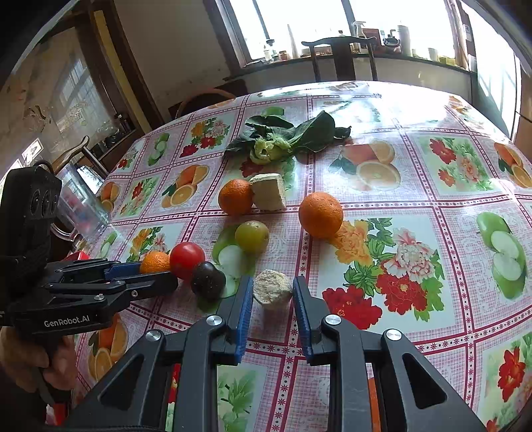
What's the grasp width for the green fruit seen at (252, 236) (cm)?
2.7 centimetres wide.
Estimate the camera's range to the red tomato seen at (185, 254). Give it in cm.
It's roughly 15.2 centimetres from the lens.
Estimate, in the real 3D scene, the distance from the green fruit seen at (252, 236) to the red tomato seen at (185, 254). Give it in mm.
Around 56 millimetres.
